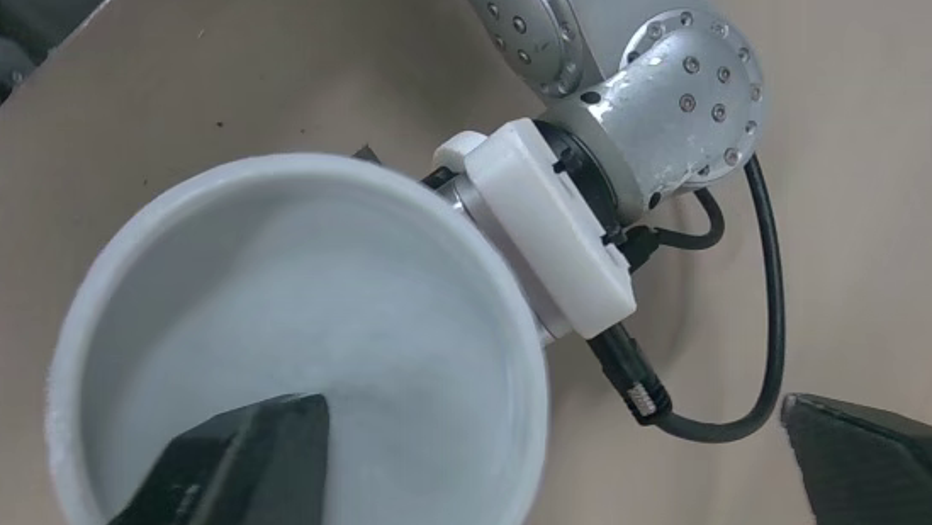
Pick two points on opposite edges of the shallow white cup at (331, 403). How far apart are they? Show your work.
Real span ≈ 6.5 cm
Opposite edges: (87, 279), (529, 505)
Span in the image = √((529 − 87)² + (505 − 279)²) = 496 px
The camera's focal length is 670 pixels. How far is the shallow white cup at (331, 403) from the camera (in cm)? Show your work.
Distance = focal length × real span / span in the image = 670 × 6.5 / 496 = 8.8 cm
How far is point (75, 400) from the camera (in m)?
0.084
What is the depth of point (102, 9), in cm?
22.9
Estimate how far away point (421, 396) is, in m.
0.103
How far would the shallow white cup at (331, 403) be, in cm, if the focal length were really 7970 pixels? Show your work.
Distance = focal length × real span / span in the image = 7970 × 6.5 / 496 = 104.4 cm
